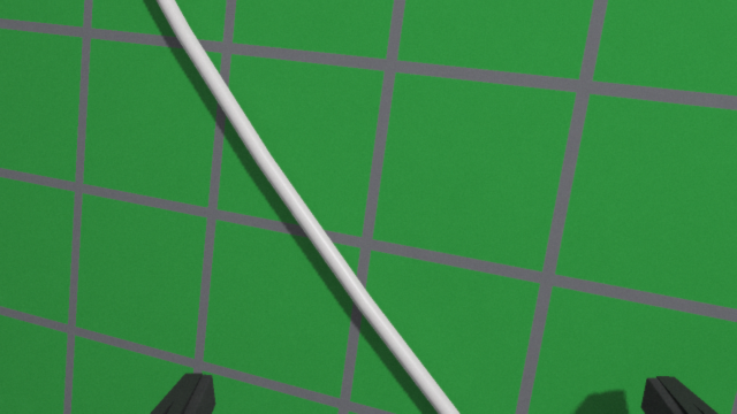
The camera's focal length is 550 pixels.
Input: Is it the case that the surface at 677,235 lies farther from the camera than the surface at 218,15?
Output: no
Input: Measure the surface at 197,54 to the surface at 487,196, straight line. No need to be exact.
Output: Looks like 0.08 metres.
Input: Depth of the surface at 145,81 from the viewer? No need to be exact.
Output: Depth: 0.14 metres.
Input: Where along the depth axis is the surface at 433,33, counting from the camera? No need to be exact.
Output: The surface at 433,33 sits about 0.12 metres away.
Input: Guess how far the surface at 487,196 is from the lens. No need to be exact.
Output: That's 0.12 metres.
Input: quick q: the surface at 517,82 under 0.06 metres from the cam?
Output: no
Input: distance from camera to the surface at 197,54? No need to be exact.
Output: About 0.13 metres.
